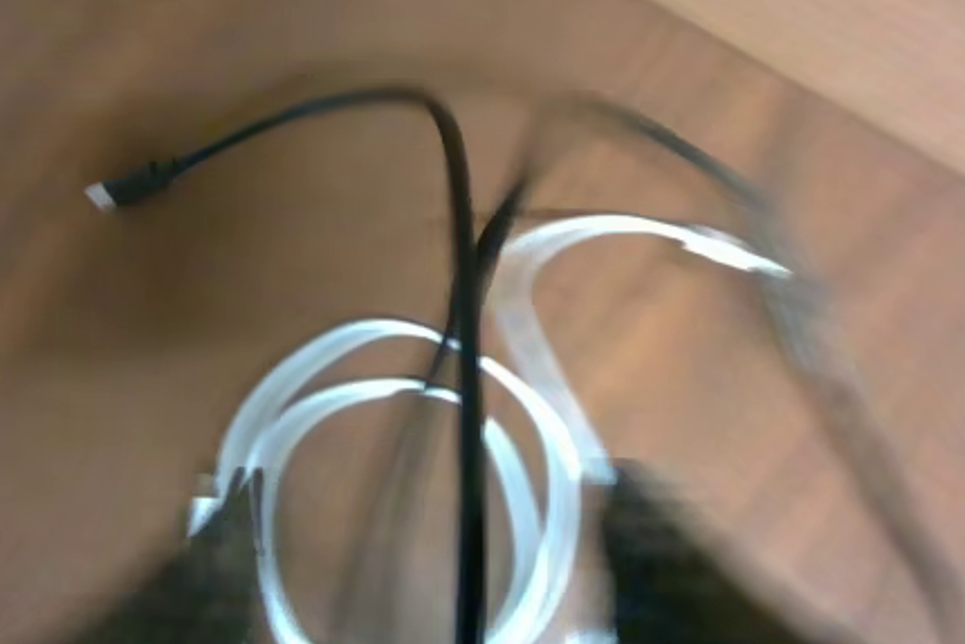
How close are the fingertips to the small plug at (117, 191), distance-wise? 19.1 cm
